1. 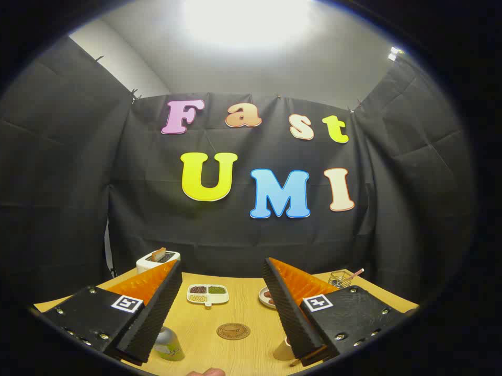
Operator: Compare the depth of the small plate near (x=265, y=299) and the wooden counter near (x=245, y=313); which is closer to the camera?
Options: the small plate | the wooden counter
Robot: the wooden counter
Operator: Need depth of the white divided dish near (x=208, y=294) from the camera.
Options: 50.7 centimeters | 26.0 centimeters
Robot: 50.7 centimeters
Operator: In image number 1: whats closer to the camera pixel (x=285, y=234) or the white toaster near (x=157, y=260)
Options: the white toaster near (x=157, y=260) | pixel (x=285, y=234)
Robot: the white toaster near (x=157, y=260)
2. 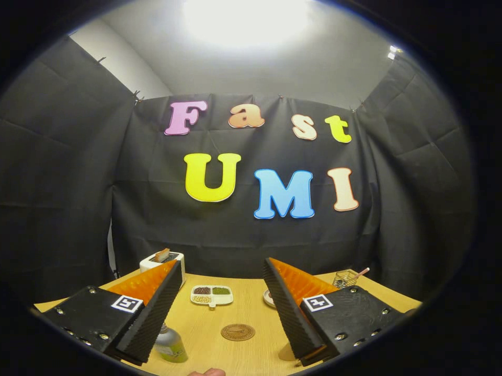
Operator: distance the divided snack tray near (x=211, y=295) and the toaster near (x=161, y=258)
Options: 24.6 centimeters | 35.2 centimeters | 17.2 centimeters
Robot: 24.6 centimeters
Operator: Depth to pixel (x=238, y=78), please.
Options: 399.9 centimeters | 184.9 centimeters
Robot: 184.9 centimeters
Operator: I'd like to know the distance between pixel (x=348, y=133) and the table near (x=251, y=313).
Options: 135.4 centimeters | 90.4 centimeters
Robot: 135.4 centimeters
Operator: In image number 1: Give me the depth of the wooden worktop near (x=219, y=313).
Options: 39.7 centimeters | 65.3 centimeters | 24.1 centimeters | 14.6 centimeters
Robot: 39.7 centimeters
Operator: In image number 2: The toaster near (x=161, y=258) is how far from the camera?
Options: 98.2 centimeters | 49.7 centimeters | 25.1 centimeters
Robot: 49.7 centimeters
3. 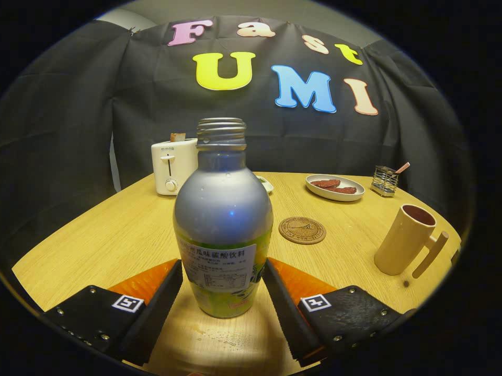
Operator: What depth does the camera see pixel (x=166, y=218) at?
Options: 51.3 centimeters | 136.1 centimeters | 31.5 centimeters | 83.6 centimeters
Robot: 31.5 centimeters
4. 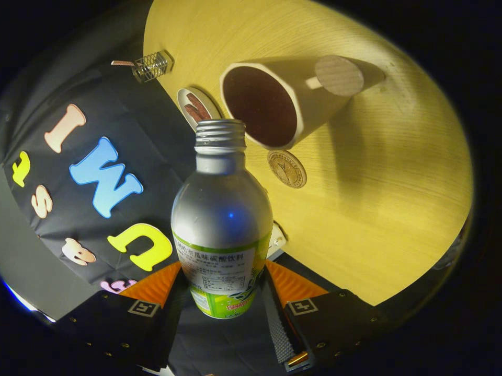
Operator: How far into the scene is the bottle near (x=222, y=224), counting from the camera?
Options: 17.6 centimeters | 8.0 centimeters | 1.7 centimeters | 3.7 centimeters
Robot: 8.0 centimeters
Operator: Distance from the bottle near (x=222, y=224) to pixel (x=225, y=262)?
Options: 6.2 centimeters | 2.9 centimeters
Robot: 2.9 centimeters
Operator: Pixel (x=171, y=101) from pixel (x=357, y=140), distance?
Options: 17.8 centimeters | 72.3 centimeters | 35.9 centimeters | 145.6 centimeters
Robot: 72.3 centimeters
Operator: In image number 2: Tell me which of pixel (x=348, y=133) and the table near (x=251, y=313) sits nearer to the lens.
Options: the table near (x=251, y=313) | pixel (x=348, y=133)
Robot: the table near (x=251, y=313)
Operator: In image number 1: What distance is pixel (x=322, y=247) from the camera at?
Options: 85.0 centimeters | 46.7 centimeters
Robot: 85.0 centimeters
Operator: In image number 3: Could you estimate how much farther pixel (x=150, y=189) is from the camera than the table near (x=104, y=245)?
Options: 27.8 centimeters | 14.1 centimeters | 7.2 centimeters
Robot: 27.8 centimeters
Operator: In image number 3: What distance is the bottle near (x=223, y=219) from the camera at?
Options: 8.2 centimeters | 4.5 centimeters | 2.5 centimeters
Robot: 8.2 centimeters
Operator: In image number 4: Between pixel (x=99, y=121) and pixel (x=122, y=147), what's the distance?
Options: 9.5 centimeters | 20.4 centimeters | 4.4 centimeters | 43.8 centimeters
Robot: 20.4 centimeters
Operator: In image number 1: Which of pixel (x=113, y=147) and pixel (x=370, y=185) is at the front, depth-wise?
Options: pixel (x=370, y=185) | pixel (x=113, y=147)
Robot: pixel (x=113, y=147)
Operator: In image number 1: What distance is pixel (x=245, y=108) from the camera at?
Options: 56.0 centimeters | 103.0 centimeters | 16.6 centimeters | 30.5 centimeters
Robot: 103.0 centimeters
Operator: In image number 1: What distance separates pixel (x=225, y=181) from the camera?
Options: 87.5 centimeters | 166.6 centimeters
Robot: 87.5 centimeters
